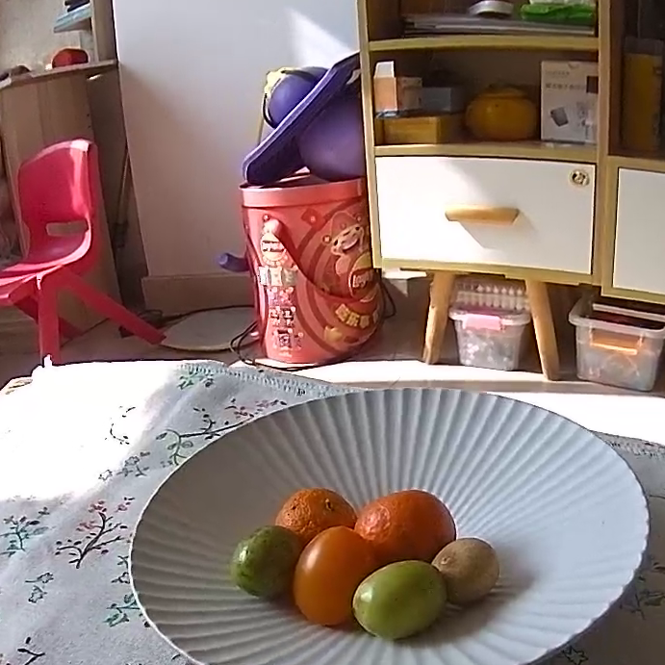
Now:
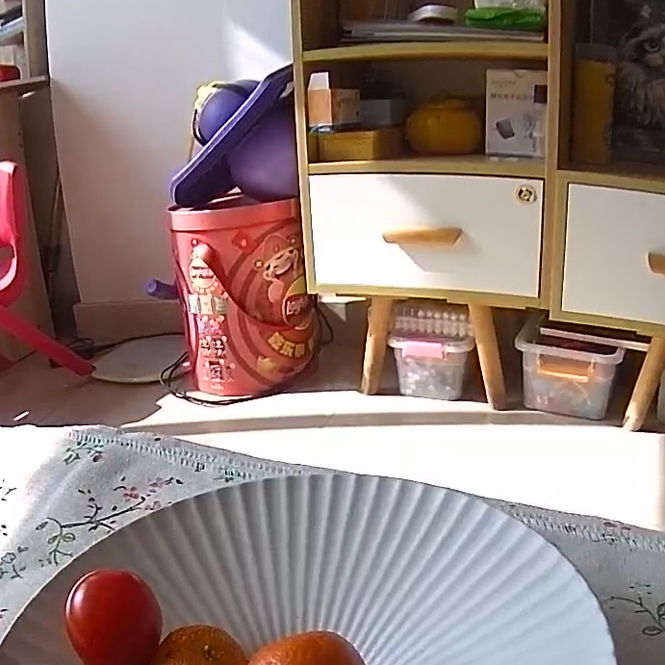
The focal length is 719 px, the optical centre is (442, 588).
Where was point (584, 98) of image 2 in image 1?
[633, 89]
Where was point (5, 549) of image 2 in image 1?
[128, 454]
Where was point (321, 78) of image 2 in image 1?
[387, 66]
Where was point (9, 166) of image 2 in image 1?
[83, 144]
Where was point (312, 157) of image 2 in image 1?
[378, 140]
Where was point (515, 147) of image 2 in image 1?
[569, 134]
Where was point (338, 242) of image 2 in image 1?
[403, 220]
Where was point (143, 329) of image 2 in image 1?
[211, 301]
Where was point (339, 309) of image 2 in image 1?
[401, 284]
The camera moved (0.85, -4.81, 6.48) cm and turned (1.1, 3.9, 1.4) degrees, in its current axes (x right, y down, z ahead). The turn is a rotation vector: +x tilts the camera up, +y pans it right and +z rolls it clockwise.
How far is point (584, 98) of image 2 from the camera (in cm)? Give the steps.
In image 1: (633, 89)
Lens distortion: too large to triangulate
Estimated depth ≈ 87.8 cm
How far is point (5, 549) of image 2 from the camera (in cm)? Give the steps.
In image 1: (128, 454)
Lens distortion: too large to triangulate
Estimated depth ≈ 32.2 cm
